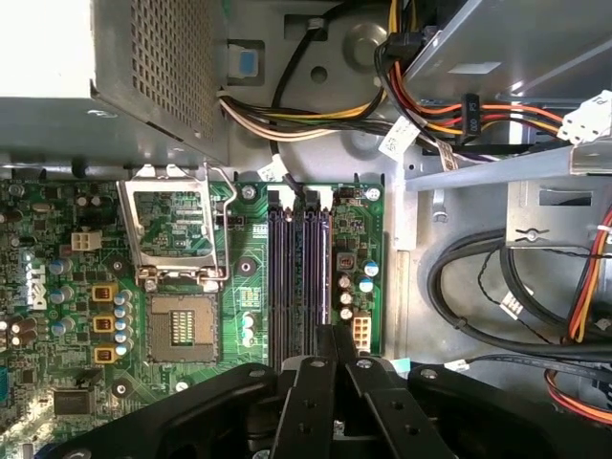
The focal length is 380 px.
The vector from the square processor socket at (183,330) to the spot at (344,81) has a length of 7.0 in.
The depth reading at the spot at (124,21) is 3.4 in.
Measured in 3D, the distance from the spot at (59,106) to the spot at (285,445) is 3.4 in.
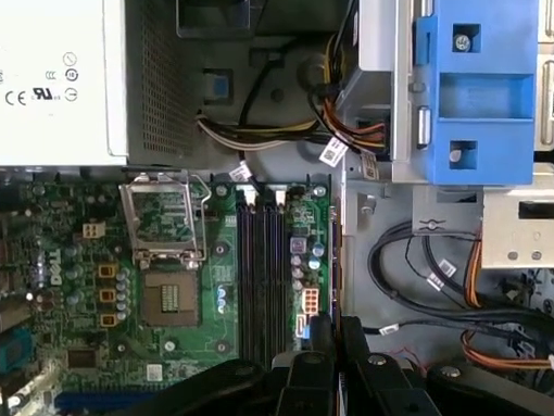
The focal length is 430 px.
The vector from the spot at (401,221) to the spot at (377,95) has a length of 5.4 in.
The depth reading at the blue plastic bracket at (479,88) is 6.4 in.
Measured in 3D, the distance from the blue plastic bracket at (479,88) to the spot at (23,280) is 13.0 in.
